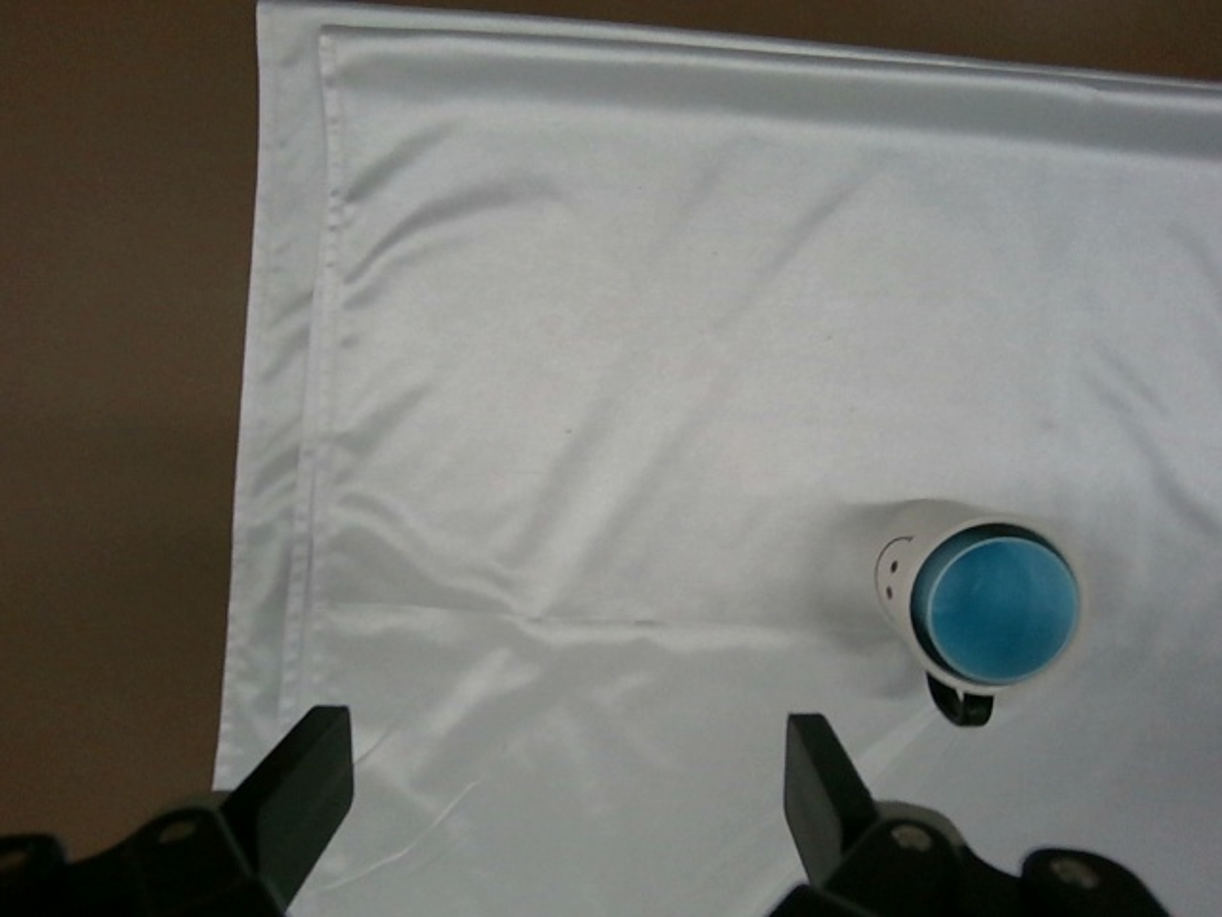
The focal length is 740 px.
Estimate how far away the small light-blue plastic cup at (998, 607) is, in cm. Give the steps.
True span ≈ 8.2 cm
Opposite edges: (931, 557), (1059, 653)
Apparent span = √((1059 - 931)² + (653 - 557)²) = 160 px
Depth = focal length · true span / apparent span = 740 · 8.2 / 160 = 37.9 cm
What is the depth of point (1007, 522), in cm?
37.2
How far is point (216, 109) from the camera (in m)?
0.46
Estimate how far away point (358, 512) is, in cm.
47.9
